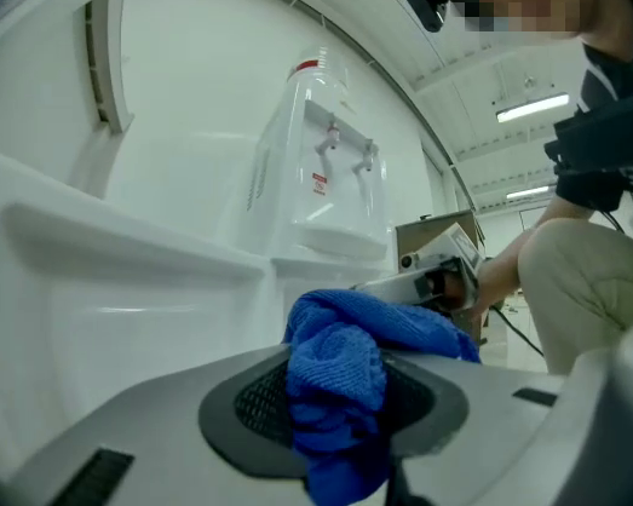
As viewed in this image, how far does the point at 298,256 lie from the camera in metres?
0.265

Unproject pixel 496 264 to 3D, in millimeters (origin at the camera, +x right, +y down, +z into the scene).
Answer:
(234, 15, 176)

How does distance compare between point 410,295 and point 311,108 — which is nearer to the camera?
point 410,295

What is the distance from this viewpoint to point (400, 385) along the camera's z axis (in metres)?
0.065

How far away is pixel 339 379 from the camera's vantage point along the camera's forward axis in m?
0.069

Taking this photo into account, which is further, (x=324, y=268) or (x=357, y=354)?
(x=324, y=268)

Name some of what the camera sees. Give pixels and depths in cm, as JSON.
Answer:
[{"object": "crumpled blue cloth", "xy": [335, 379], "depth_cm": 6.9}]

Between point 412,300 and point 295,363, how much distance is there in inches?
4.95

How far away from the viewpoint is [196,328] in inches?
6.44

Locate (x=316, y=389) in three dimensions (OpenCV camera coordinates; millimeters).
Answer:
(-1, 61, 71)

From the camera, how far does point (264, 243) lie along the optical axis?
0.257 meters

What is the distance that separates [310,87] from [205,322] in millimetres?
497

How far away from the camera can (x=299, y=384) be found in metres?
0.073

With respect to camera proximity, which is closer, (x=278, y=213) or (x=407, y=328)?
(x=407, y=328)

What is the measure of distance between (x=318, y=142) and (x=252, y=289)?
33.1 centimetres

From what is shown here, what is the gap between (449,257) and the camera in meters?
0.171

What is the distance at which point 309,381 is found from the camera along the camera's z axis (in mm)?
70

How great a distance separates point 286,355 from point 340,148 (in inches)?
17.55
